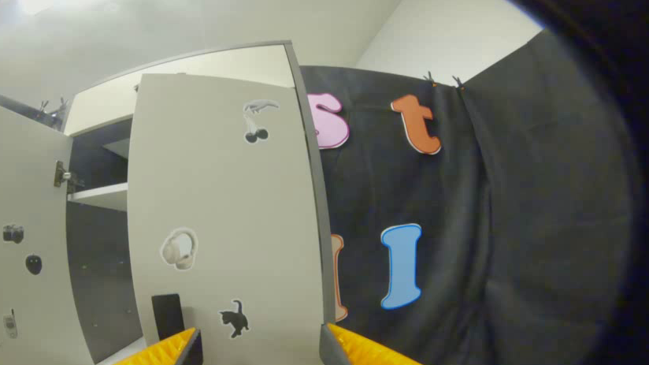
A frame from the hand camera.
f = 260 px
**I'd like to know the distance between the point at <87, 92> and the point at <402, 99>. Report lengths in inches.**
Estimated: 41.7 in.

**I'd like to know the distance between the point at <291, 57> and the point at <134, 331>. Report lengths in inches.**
Estimated: 34.8 in.

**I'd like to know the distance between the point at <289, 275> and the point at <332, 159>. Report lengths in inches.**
Estimated: 21.3 in.

